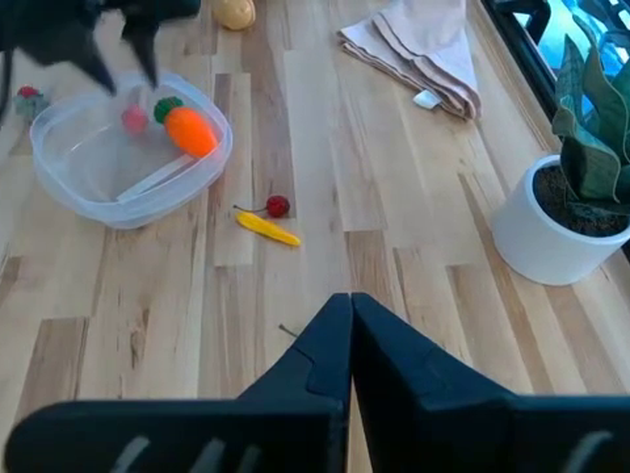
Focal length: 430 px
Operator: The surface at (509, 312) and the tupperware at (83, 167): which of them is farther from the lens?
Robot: the tupperware at (83, 167)
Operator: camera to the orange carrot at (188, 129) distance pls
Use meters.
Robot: 0.413 meters
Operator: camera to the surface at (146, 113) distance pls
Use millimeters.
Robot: 477 millimeters
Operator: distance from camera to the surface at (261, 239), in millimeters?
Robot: 395 millimeters
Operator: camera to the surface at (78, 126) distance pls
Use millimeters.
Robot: 461 millimeters
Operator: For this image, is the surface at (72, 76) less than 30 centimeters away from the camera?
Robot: no
